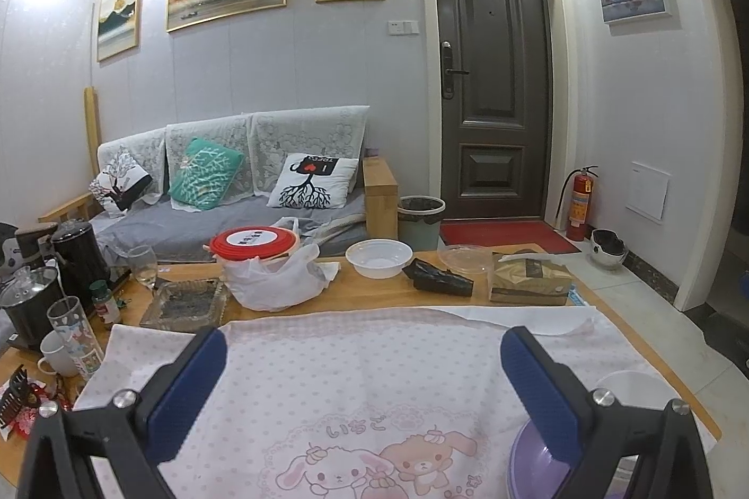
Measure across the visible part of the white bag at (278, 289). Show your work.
Actual size ~ 8.6 cm
Opposite edges: (272, 260), (282, 309)
Size in the image = sqrt((282 - 272)**2 + (309 - 260)**2) = 50 px
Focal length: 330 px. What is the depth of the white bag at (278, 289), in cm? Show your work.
Depth = focal length * actual size / size in the image = 330 * 8.6 / 50 = 56.8 cm
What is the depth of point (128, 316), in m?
0.527
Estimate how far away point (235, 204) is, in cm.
161.5
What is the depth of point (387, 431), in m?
0.328
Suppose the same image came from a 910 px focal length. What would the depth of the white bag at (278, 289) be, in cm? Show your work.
Depth = focal length * actual size / size in the image = 910 * 8.6 / 50 = 156.5 cm
